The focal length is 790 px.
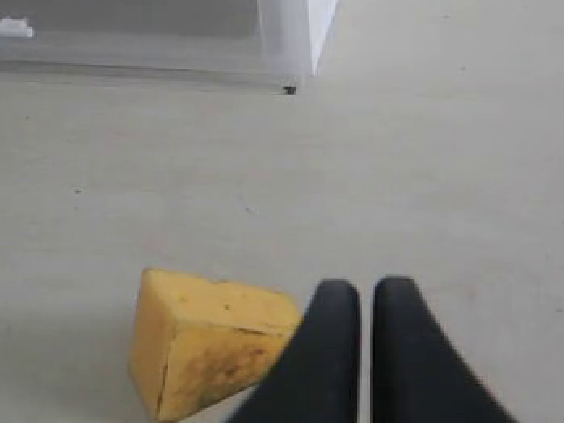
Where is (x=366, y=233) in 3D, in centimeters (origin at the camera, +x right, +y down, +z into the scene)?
(4.0, 1.0, 37.7)

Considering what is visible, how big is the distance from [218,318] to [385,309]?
7.70 inches

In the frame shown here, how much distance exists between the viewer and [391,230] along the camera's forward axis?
37.7 cm

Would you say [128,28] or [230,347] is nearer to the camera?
[230,347]

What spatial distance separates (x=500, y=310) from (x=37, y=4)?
1.049ft

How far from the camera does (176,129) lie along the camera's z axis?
1.493 feet

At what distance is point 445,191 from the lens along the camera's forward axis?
393 mm

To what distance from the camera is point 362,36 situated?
0.517 metres

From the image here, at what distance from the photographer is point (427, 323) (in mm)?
103

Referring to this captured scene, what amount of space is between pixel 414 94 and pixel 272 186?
0.111 m

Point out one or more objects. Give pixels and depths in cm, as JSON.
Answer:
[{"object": "yellow sponge", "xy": [206, 339], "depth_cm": 29.6}]

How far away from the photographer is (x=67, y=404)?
32.6cm

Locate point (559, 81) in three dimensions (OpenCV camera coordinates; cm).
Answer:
(16.5, -7.7, 45.7)

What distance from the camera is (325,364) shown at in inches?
3.65

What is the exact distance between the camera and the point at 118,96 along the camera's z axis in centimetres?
48.5

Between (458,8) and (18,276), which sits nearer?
(18,276)

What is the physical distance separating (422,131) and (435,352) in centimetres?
34.8

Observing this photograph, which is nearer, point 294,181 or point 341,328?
point 341,328
